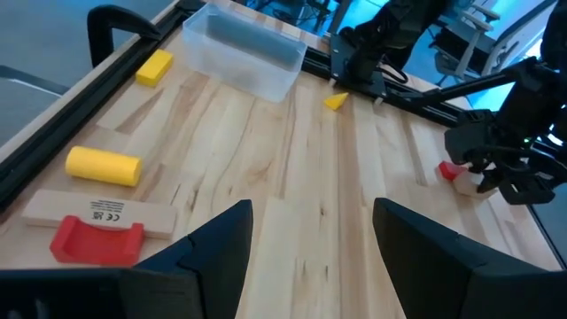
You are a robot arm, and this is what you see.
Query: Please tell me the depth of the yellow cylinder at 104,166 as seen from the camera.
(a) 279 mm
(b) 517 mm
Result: a
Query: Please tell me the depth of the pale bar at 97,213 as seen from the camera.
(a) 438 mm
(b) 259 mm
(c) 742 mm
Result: b
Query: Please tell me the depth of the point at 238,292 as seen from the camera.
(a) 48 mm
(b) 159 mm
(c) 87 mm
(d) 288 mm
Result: c
